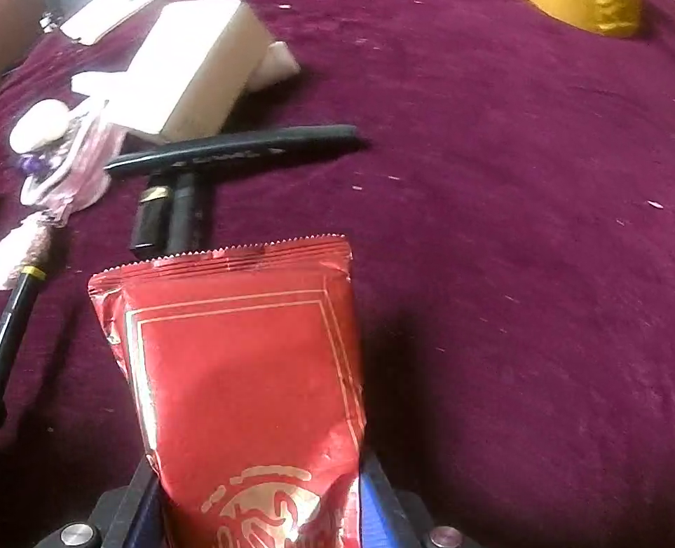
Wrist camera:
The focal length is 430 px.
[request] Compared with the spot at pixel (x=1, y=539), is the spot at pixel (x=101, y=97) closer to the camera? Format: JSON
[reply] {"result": false}
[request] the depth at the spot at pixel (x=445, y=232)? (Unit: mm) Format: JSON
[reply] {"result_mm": 205}
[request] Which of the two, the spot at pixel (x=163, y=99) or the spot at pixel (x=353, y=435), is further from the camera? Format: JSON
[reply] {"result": "spot at pixel (x=163, y=99)"}
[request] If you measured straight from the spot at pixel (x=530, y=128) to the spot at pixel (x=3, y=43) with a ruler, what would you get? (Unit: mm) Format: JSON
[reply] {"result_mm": 1795}
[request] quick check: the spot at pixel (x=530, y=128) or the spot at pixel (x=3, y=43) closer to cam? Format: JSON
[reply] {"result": "spot at pixel (x=530, y=128)"}
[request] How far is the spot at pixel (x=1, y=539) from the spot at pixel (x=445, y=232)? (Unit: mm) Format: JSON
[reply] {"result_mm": 299}
